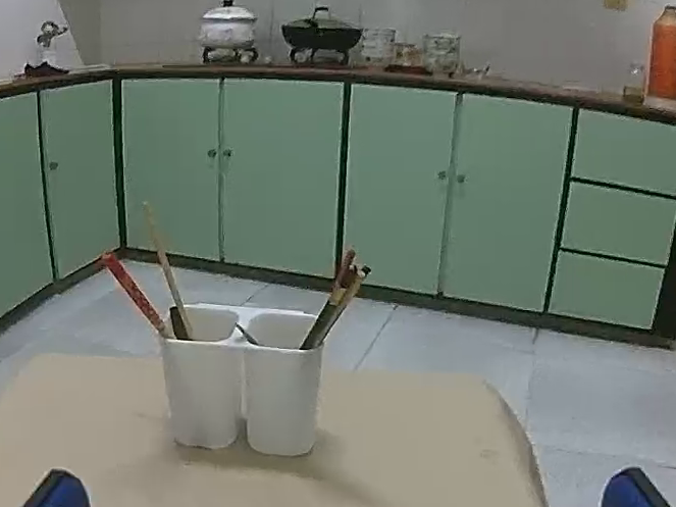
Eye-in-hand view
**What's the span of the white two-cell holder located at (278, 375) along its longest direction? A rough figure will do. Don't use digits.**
Fourteen centimetres.

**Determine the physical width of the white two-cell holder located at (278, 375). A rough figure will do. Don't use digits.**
Seven centimetres.

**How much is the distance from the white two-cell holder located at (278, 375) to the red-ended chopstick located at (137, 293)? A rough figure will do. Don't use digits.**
Fourteen centimetres.

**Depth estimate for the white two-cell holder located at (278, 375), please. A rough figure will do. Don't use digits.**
Fifty-five centimetres.

